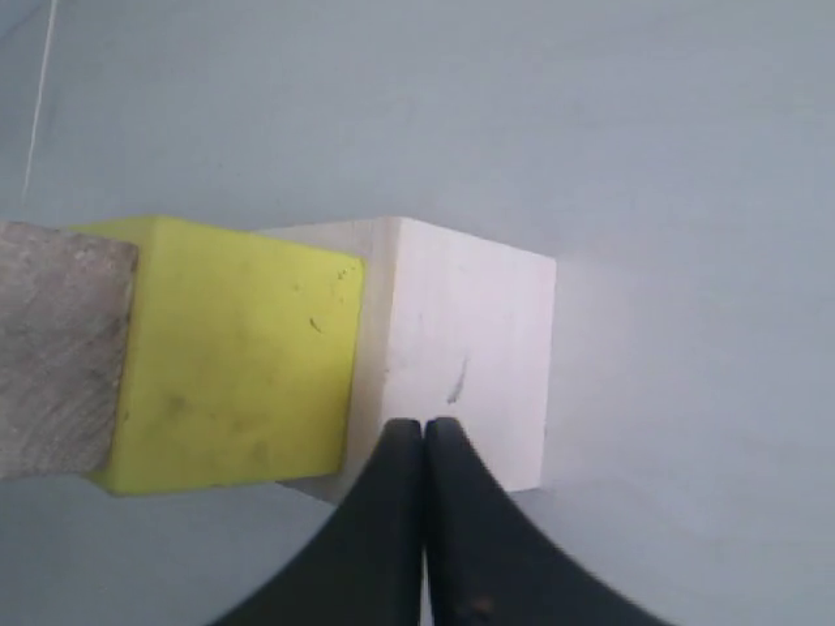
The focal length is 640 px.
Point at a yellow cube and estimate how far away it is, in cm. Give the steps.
Position in the image: (236, 390)
Edges: (219, 228), (235, 483)
Size in pixels = sqrt((235 - 219)^2 + (483 - 228)^2) = 256 px
Actual size: about 5.8 cm
Depth = focal length * actual size / size in pixels = 640 * 5.8 / 256 = 14.5 cm
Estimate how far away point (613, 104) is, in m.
0.21
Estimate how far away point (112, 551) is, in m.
0.45
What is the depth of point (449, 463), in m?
0.10
